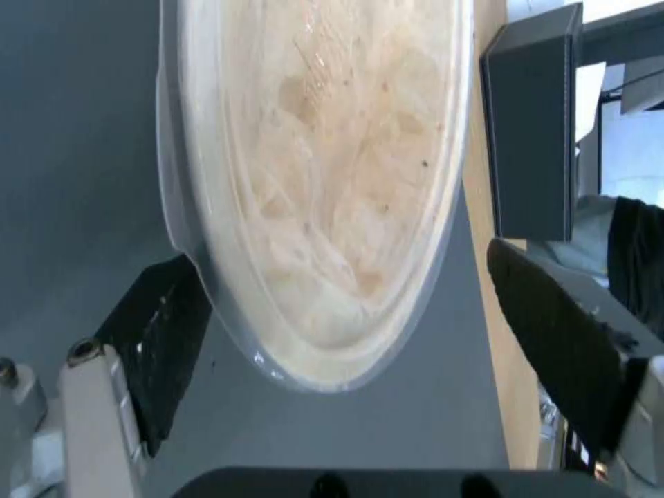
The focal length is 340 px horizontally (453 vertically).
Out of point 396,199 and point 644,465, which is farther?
point 396,199

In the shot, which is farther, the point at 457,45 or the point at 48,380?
the point at 457,45

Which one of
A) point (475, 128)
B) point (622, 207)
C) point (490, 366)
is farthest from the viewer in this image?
point (622, 207)

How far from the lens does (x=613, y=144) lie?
2.121 m

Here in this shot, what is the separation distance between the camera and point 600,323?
77mm

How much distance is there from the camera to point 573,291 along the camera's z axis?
87 mm

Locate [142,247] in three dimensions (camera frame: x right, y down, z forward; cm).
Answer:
(-7.1, -0.2, 12.5)

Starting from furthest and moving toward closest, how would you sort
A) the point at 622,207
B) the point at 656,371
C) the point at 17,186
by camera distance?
the point at 622,207, the point at 17,186, the point at 656,371

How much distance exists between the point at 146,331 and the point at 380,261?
0.094 metres

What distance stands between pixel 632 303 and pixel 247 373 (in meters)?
1.321

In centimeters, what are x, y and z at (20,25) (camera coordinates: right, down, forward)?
(-9.1, -5.0, 9.7)

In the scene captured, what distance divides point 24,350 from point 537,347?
155 mm

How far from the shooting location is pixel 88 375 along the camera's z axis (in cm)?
6.8

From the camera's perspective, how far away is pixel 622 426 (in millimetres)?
74

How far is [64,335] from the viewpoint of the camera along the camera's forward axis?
0.358 feet

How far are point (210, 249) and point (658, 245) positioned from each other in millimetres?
1407

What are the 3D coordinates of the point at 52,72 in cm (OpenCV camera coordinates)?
(-8.7, -4.3, 10.3)

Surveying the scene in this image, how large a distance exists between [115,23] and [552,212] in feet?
1.536

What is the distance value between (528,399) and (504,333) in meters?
0.312

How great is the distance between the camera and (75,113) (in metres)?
0.108

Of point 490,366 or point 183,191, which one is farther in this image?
point 490,366

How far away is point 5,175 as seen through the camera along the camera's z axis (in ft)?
0.317

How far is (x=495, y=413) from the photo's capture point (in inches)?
19.95
